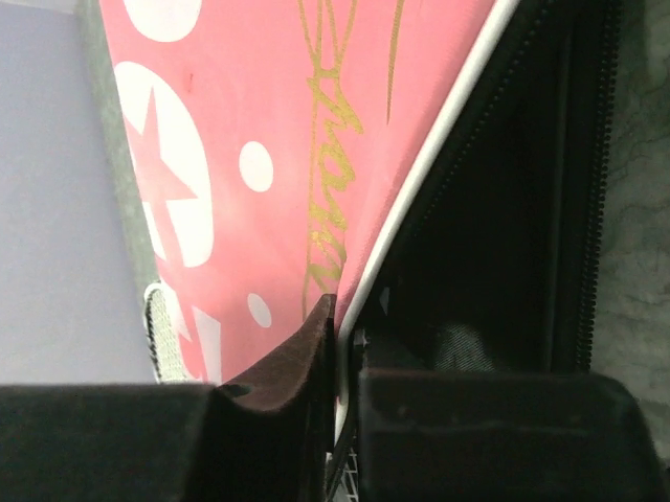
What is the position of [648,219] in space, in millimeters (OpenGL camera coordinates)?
(69, 7, -94)

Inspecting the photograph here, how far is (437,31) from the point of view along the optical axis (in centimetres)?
9.6

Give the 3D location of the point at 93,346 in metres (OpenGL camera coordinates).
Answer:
(-0.365, -0.146, -0.718)

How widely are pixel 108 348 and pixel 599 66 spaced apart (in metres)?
0.778

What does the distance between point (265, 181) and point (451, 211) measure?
71 mm

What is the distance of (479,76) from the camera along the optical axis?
0.278ft

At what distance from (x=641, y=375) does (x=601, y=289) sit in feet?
0.073

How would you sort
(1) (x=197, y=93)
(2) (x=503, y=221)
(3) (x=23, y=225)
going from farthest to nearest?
(3) (x=23, y=225) → (1) (x=197, y=93) → (2) (x=503, y=221)

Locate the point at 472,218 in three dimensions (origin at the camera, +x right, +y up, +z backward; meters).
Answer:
(0.039, 0.009, -0.125)

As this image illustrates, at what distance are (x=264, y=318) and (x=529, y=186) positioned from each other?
0.124 metres

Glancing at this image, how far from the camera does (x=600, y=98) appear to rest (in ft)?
0.307

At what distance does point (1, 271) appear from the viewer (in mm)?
662

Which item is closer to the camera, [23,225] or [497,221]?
[497,221]

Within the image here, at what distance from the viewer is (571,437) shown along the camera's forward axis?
2.9 cm

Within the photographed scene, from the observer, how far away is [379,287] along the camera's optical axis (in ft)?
0.375

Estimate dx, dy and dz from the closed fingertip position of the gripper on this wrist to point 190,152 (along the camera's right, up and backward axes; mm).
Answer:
(-66, 59, -42)

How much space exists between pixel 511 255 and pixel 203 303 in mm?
157

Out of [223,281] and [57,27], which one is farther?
[57,27]

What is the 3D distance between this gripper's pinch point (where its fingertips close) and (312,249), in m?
0.026

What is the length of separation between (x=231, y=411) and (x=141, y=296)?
71.8 cm

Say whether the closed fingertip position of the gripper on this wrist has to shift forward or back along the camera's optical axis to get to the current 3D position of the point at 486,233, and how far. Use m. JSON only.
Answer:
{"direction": "back", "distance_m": 0.027}

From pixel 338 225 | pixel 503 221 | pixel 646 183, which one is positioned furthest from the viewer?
pixel 338 225

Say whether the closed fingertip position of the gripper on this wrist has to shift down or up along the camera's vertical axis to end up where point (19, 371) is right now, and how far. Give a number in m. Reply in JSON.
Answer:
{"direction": "down", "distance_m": 0.152}

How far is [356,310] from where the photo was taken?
0.389ft

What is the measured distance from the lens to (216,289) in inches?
8.41

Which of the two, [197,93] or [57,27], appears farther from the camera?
[57,27]

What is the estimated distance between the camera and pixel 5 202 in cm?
66.5
